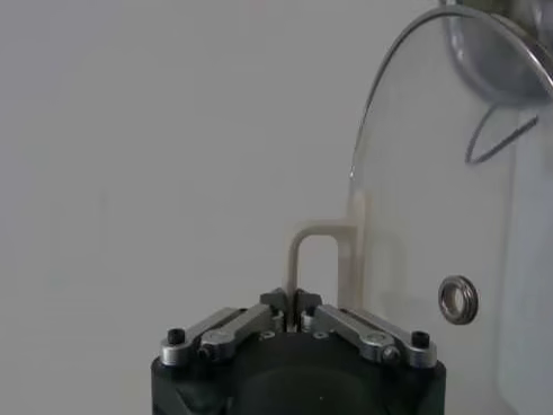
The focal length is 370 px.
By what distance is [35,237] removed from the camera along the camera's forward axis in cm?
54.4

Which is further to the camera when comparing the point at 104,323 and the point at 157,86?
the point at 104,323

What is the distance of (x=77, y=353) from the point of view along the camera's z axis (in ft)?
1.89

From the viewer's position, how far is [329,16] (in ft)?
1.67

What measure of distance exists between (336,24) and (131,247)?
17.08 inches

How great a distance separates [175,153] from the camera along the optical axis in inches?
20.81

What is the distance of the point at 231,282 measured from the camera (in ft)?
1.84

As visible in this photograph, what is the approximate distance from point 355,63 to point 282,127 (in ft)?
0.44

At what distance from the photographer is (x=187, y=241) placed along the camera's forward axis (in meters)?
0.55

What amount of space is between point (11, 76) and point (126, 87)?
0.534ft

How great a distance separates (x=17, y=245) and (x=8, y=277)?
0.06m

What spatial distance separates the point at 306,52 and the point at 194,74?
0.522ft

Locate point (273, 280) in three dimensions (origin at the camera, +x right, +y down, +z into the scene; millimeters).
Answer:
(-5, 109, 558)

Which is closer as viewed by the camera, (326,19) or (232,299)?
(326,19)

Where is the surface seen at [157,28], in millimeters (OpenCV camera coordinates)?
(-164, -244, 502)

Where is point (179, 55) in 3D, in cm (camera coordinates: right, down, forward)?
(-13.4, -20.9, 50.7)

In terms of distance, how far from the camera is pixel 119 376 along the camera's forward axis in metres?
0.58

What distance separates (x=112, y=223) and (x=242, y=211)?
0.20 m

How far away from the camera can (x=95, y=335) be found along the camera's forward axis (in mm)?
570

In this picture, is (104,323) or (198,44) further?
(104,323)

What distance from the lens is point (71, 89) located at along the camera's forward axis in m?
0.51
